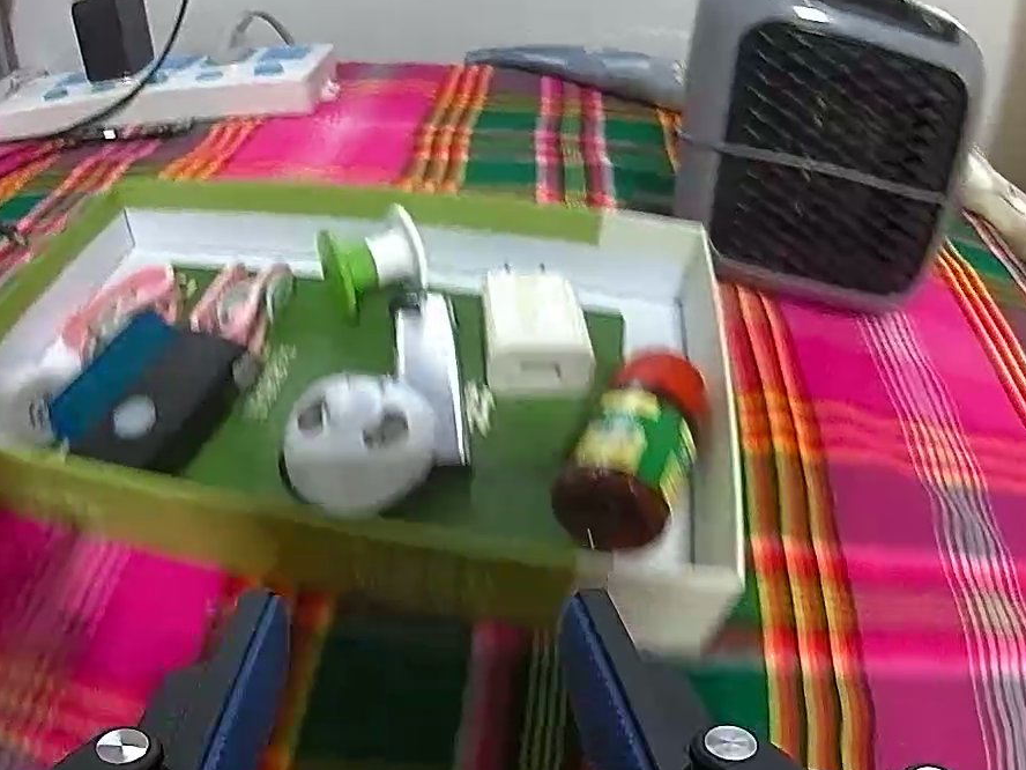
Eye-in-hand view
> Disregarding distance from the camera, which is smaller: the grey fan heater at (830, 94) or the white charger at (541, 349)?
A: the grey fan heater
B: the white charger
B
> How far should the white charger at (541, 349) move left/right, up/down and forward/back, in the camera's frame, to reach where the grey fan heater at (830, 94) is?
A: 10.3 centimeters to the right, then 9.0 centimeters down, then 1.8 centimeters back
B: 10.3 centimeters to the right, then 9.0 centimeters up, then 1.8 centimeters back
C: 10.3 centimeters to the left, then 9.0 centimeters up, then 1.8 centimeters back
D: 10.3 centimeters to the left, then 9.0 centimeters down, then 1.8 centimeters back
B
